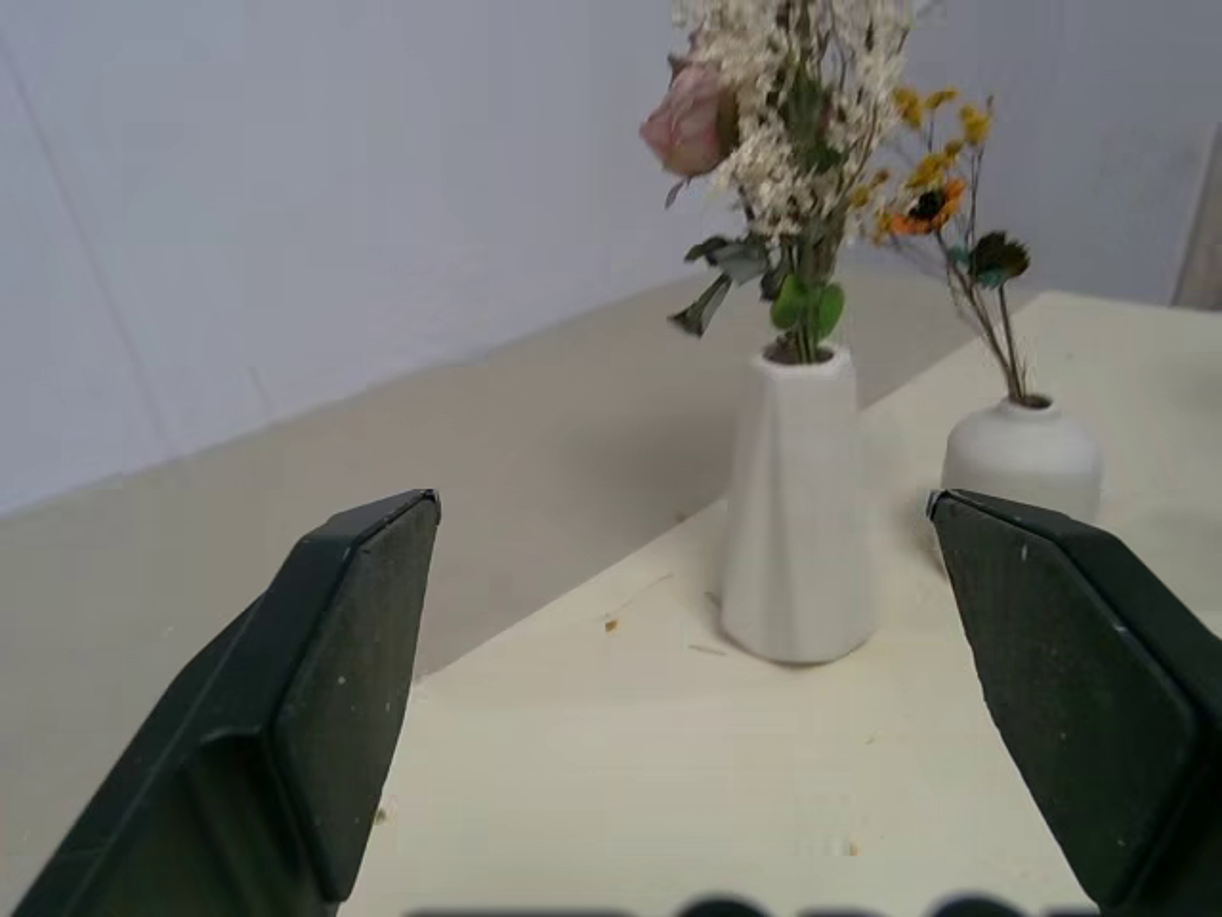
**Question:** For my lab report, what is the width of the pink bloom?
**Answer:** about 3.6 cm

